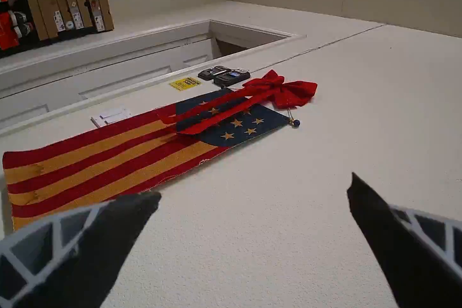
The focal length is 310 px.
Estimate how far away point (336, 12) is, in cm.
218.8
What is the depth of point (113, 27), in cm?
212.3
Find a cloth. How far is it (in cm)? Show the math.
Position in the image: (133, 154)
Opposite edges: (8, 192), (274, 111)
Apparent size = sqrt((274 - 8)**2 + (192 - 111)**2) = 278 px
Physical size ~ 73.1 cm
Distance = focal length * physical size / apparent size = 310 * 73.1 / 278 = 81.5 cm
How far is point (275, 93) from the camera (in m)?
1.02
